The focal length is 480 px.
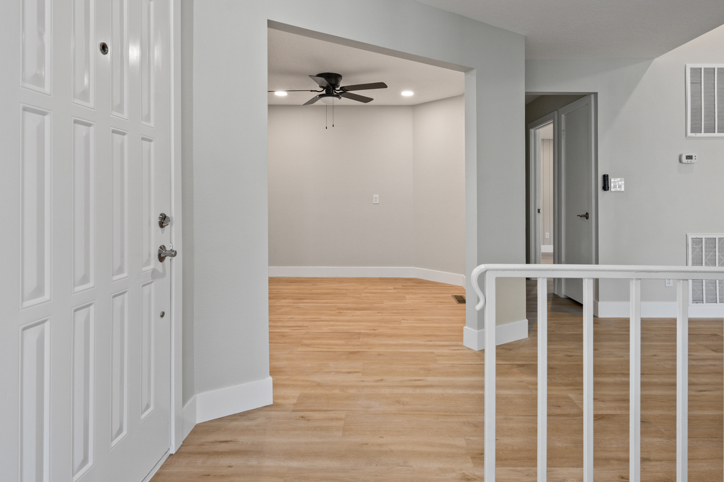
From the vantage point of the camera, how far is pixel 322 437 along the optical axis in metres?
2.21

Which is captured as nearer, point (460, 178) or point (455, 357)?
point (455, 357)

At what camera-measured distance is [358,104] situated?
617cm

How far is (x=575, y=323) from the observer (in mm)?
4154

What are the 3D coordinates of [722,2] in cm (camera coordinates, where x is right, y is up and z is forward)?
(230, 152, 289)

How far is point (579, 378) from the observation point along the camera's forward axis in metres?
2.90

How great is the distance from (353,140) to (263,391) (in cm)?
439

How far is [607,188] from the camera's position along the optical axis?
422 centimetres

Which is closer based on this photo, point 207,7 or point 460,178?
point 207,7

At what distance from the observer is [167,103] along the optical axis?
6.31 feet

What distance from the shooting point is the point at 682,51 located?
4.11 m

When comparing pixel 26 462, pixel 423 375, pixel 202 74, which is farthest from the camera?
pixel 423 375

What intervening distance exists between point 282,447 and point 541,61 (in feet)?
12.6

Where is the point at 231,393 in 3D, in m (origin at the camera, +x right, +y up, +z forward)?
(-0.63, -0.73, 2.42)

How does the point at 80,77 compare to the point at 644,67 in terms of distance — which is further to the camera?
the point at 644,67

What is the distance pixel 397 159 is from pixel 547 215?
4.14 meters

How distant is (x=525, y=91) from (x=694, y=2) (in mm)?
1260

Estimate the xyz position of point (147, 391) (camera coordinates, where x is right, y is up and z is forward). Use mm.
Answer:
(-789, -547, 1848)

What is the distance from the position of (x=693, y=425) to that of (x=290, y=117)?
5.37 m

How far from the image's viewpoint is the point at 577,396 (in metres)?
2.63

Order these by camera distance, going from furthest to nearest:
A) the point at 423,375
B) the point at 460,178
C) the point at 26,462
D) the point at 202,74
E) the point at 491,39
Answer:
the point at 460,178 > the point at 491,39 > the point at 423,375 > the point at 202,74 > the point at 26,462

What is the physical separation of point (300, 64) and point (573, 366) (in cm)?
345

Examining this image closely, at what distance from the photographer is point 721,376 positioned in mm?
2914
